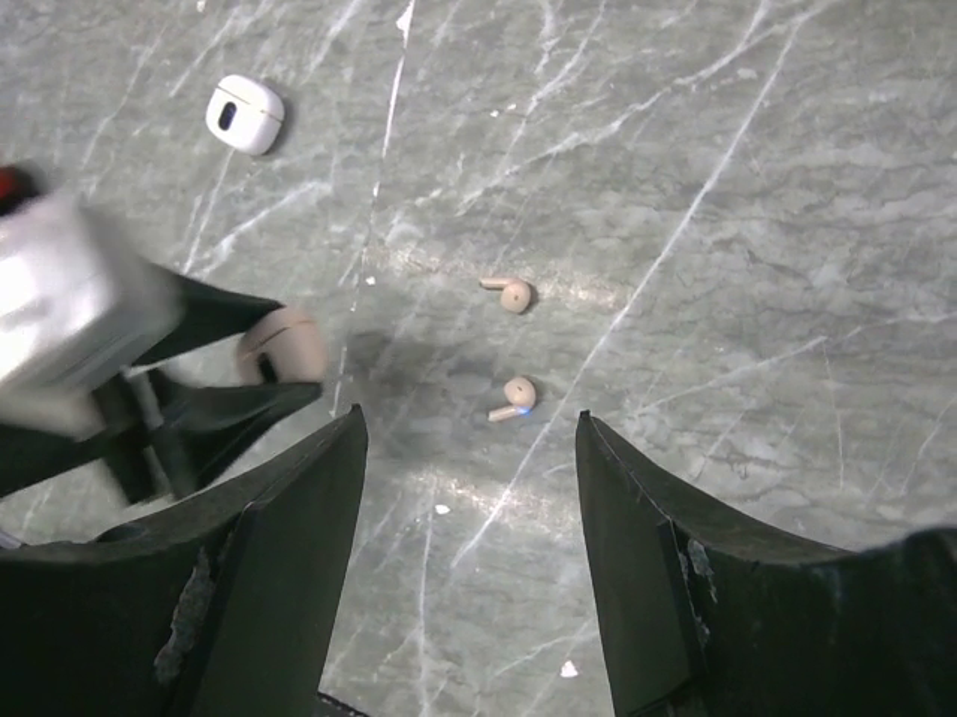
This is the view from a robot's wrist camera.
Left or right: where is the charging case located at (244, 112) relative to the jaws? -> left
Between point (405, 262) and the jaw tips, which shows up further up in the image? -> point (405, 262)
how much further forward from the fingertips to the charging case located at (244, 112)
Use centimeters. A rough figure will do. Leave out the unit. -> 27
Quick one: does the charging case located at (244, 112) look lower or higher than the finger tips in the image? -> higher
